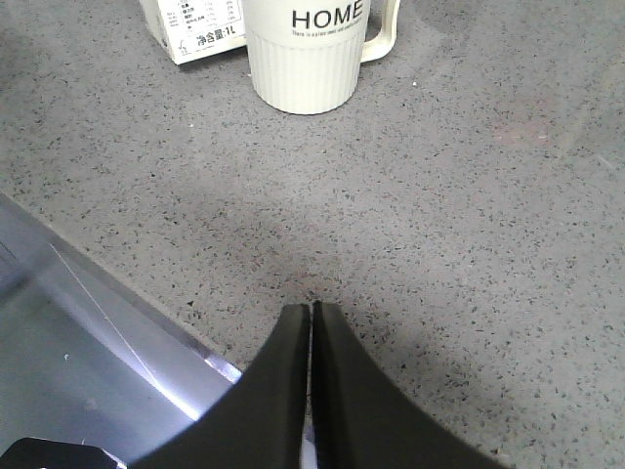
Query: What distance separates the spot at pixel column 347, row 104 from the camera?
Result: About 336 mm
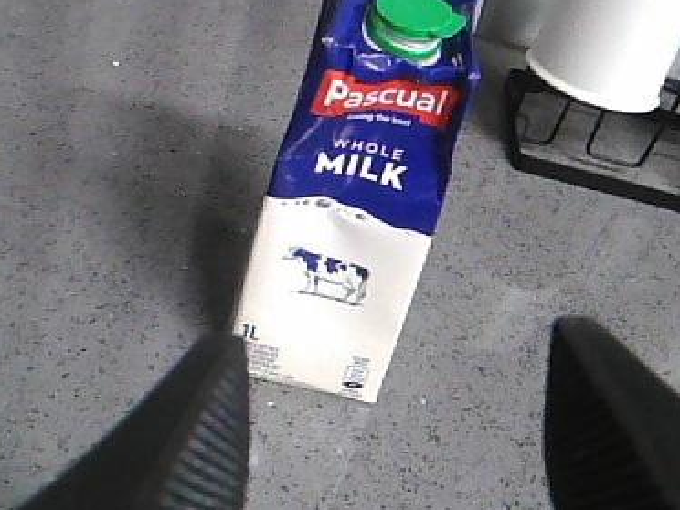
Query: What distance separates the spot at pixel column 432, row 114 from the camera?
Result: About 341 mm
